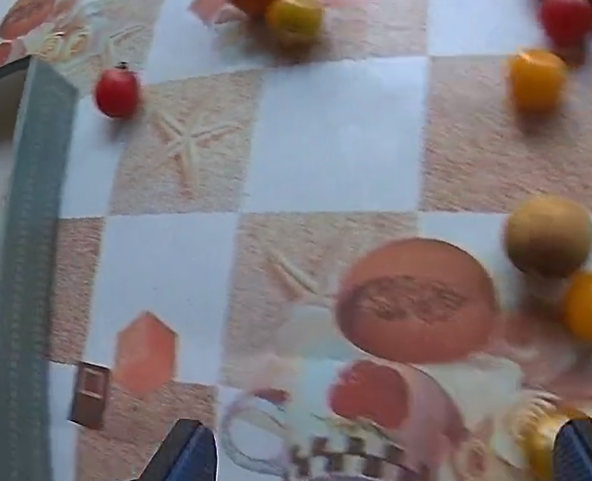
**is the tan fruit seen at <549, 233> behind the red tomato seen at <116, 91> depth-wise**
Nope.

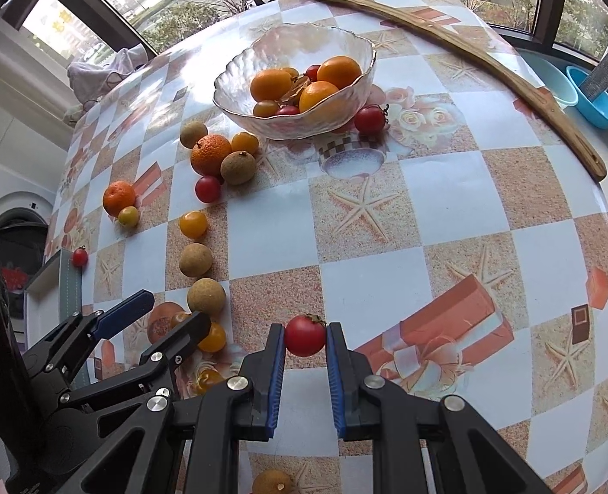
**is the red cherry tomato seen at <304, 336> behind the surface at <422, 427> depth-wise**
Yep.

